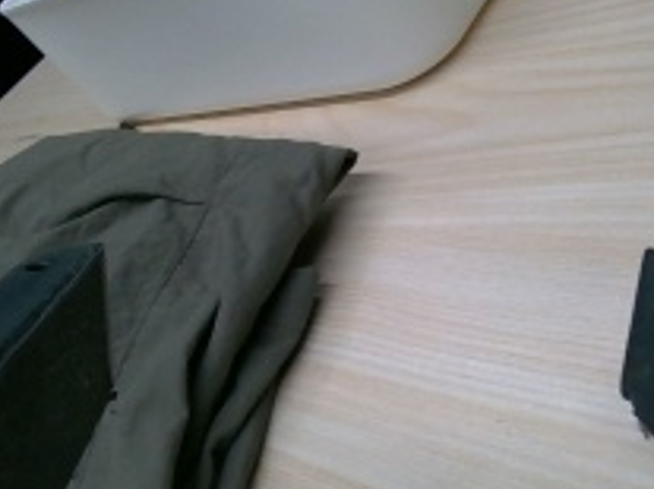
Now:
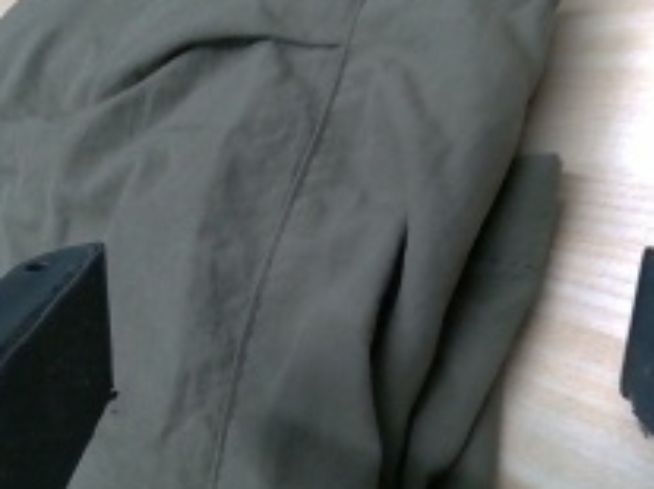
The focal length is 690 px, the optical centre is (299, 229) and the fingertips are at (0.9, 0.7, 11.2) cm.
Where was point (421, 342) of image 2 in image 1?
[220, 366]
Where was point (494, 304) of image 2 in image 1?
[269, 349]
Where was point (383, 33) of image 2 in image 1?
[228, 197]
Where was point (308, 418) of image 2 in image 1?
[147, 407]
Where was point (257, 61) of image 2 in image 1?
[153, 209]
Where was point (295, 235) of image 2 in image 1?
[160, 306]
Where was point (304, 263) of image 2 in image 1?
[163, 321]
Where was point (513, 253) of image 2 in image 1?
[283, 322]
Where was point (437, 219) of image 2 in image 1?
[236, 297]
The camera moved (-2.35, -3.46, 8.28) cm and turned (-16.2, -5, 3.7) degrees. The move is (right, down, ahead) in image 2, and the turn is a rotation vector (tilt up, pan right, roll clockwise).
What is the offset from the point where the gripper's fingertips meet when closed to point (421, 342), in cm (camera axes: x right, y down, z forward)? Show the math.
In image 1: (220, 366)
Lens distortion: small
With the camera's turn undone = (220, 366) rotated by (16.2, 5, -3.7) degrees = (284, 172)
Disparity in y = 172 - 342 = -170 px
Pixels from centre = 172 - 229 = -57 px
Depth = (focal length × move down - pixels from centre × move ahead) / disparity = (690 × (-3.46) - (-57) × 8.28) / (-170) = (-2387.4 - (-471.96)) / (-170) = -1915.44 / (-170) = 11.3 cm
Right of the camera = (x - centre x) × depth / focal length = (421 - 299) × 11.3 / 690 = 2.0 cm
Down from the camera = (y - centre y) × depth / focal length = (342 - 229) × 11.3 / 690 = 1.9 cm
Offset = (right, down, depth) - fingertips = (2.0, 1.9, 11.3) - (0.9, 0.7, 11.2) = (1.1, 1.2, 0.1) cm
Between the fingers? maybe
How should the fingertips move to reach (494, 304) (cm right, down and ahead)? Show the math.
In image 1: (269, 349)
Lens distortion: small
With the camera's turn undone = (269, 349) rotated by (16.2, 5, -3.7) degrees = (331, 152)
Disparity in x = 331 - 494 = -163 px
Pixels from centre = 331 - 299 = 32 px
Depth = (focal length × move right - pixels from centre × move ahead) / disparity = (690 × (-2.35) - 32 × 8.28) / (-163) = (-1621.5 - 264.96) / (-163) = -1886.46 / (-163) = 11.6 cm
Right of the camera = (x - centre x) × depth / focal length = (494 - 299) × 11.6 / 690 = 3.3 cm
Down from the camera = (y - centre y) × depth / focal length = (304 - 229) × 11.6 / 690 = 1.3 cm
Offset = (right, down, depth) - fingertips = (3.3, 1.3, 11.6) - (0.9, 0.7, 11.2) = (2.4, 0.6, 0.4) cm
Between the fingers? maybe
